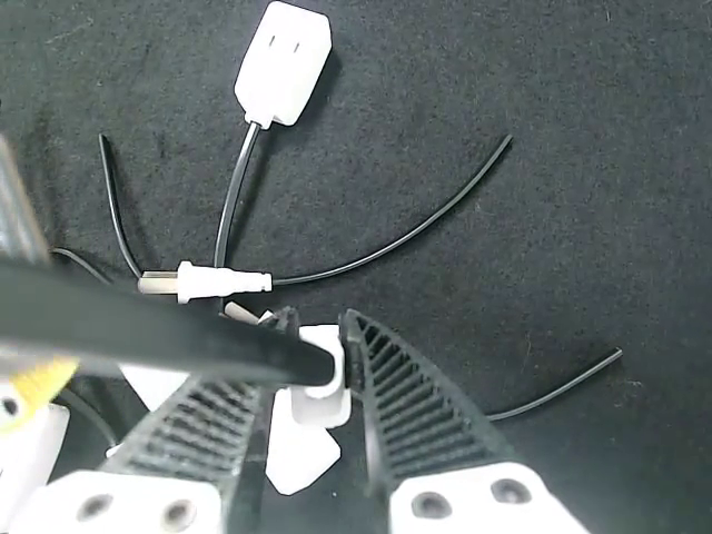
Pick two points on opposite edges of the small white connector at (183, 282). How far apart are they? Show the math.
Actual size ~ 4.8 cm
Edge pixels: (138, 289), (254, 272)
Size in the image = sqrt((254 - 138)**2 + (289 - 272)**2) = 117 px
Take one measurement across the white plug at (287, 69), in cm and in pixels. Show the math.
Actual size ~ 3.3 cm
Edge pixels: (247, 52), (316, 81)
Size in the image = sqrt((316 - 247)**2 + (81 - 52)**2) = 75 px
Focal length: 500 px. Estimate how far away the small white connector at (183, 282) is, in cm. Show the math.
Distance from the camera = focal length * actual size / size in the image = 500 * 4.8 / 117 = 20.5 cm
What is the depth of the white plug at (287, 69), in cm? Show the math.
Distance from the camera = focal length * actual size / size in the image = 500 * 3.3 / 75 = 22.0 cm
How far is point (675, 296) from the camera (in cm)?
21.2
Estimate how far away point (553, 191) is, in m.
0.225
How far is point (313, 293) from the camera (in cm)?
22.2
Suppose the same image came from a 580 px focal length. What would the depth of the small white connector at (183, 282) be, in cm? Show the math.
Distance from the camera = focal length * actual size / size in the image = 580 * 4.8 / 117 = 23.8 cm
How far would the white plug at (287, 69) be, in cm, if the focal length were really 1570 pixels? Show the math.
Distance from the camera = focal length * actual size / size in the image = 1570 * 3.3 / 75 = 69.1 cm
